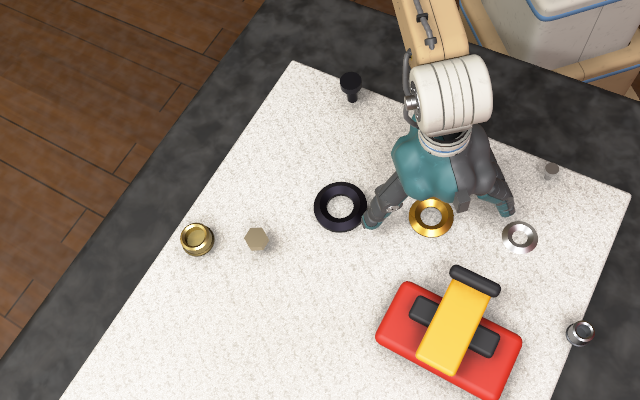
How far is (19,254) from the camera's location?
1778 millimetres

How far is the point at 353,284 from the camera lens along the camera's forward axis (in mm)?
860

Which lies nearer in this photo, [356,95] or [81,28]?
[356,95]

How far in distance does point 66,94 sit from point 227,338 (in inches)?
58.94

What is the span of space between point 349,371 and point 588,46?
88.5 centimetres

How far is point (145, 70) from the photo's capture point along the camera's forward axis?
2.02m

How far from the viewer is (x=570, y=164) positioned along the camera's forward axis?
0.91 metres

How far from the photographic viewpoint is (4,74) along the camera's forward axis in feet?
6.86

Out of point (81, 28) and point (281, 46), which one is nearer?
point (281, 46)

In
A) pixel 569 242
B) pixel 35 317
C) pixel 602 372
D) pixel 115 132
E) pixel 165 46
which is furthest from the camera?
pixel 165 46

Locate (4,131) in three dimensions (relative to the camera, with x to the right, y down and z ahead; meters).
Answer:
(-1.073, -0.233, 1.982)

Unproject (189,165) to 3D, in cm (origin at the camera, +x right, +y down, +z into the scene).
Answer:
(-22.3, -5.9, 99.5)

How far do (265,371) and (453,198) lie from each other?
362 mm

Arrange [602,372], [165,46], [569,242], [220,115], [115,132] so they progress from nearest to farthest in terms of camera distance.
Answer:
[602,372] → [569,242] → [220,115] → [115,132] → [165,46]

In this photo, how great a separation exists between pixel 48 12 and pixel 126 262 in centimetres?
165.6

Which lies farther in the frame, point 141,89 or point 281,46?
point 141,89

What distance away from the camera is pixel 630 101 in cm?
95.0

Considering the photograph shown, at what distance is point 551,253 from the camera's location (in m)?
0.84

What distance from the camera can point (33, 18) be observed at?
2189mm

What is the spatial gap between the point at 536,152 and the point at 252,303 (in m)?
0.51

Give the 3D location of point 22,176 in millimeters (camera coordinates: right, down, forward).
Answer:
(-968, -76, 1897)

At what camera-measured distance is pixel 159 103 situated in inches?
76.97

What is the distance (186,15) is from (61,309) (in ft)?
4.79
